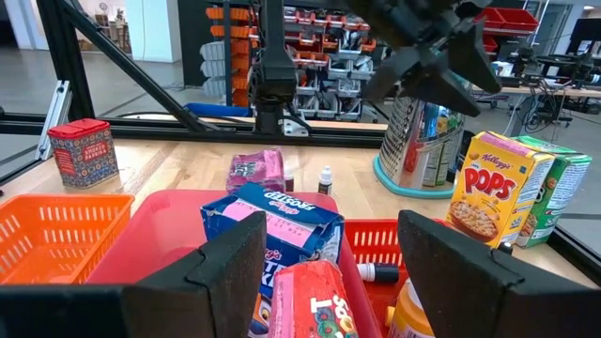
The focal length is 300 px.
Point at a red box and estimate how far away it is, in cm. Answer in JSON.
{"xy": [80, 139], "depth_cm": 39.9}
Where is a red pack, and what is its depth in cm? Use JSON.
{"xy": [312, 314], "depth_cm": 11.3}
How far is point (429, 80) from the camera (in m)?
0.293
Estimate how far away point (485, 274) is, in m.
0.062
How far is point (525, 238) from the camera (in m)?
0.357
